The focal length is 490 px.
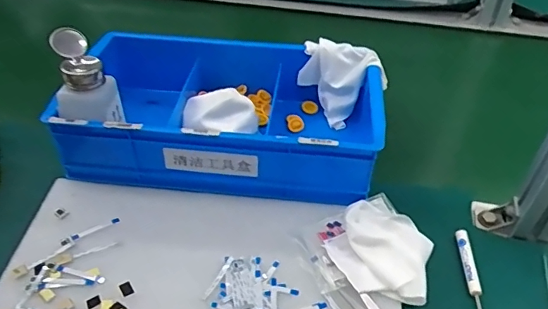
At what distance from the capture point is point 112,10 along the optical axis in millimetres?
1109

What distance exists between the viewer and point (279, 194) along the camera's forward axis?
55.0 cm

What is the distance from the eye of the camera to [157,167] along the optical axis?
555 mm

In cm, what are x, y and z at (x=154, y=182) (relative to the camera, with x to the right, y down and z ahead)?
(-13.8, 3.3, 57.0)

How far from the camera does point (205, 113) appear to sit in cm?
58.3

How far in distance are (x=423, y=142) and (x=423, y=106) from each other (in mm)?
81

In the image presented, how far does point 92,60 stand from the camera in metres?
0.534

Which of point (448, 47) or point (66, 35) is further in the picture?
point (448, 47)

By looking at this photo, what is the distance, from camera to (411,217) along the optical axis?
501 mm

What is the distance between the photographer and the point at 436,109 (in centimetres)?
93.6

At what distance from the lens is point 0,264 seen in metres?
0.509

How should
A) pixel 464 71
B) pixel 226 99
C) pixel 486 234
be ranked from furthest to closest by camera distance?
pixel 464 71 > pixel 226 99 > pixel 486 234

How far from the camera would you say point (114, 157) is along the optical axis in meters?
0.555

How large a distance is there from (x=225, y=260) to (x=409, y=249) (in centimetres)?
17.9

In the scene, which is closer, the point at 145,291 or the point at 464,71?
the point at 145,291

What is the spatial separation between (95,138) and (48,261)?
5.35 inches

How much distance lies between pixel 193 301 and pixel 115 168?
0.192 meters

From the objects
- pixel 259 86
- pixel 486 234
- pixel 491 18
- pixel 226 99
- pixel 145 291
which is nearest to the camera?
pixel 145 291

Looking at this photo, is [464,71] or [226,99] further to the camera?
[464,71]

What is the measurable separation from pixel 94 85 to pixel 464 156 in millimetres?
734

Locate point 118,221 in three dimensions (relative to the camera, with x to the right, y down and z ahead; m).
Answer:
(-0.167, 0.072, 0.527)

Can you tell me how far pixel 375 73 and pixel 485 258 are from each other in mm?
246

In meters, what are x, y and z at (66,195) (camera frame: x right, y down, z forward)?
(-0.236, 0.046, 0.559)
